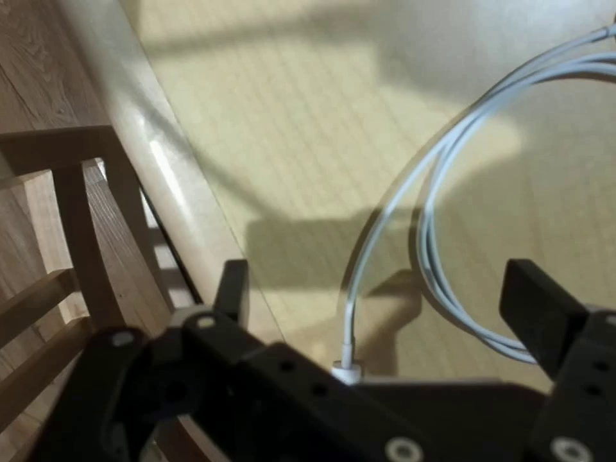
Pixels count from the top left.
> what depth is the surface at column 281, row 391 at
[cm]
approximately 8.4 centimeters
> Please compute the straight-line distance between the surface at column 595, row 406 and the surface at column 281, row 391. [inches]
approximately 2.1 inches
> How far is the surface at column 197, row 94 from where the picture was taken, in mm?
approximately 172 millimeters
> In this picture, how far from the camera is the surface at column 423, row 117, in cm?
approximately 18.2 centimeters
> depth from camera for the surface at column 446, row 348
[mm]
approximately 203 millimeters
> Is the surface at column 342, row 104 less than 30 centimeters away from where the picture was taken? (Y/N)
Y
